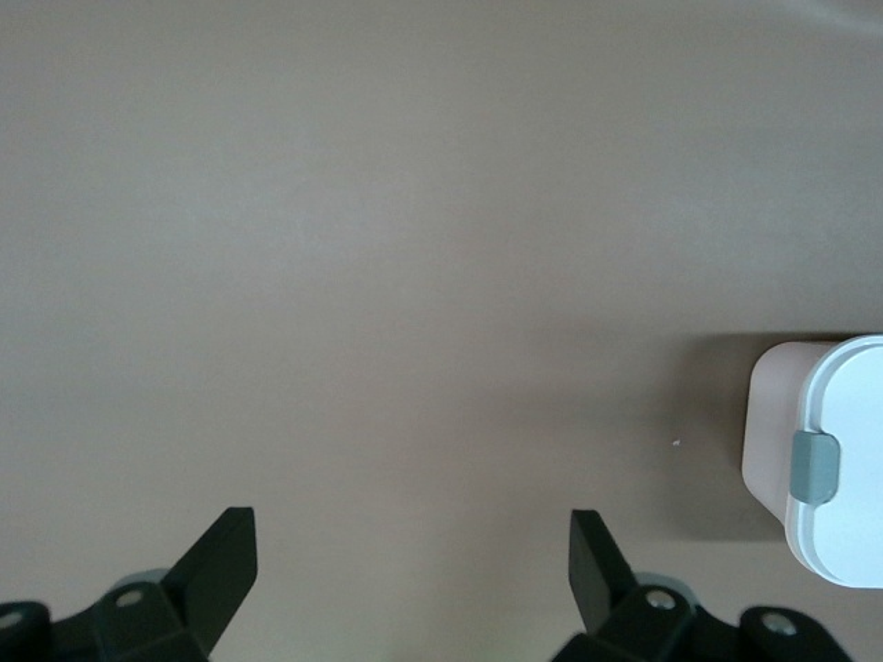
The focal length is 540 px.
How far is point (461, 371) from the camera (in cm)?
63.0
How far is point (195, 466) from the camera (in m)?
0.65
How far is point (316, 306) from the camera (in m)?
0.62
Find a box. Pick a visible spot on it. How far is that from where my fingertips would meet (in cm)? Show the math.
Where the fingertips would meet: pixel (412, 539), depth ≈ 16.4 cm
Box: pixel (829, 462), depth ≈ 46.9 cm
Forward = object depth - fingertip depth = 46.9 - 16.4 = 30.5 cm
Right of the fingertips ≈ 35.0 cm
Down from the fingertips ≈ 4.9 cm
Distance = √(forward² + right² + down²) = √(30.5² + 35.0² + 4.9²) = 46.7 cm
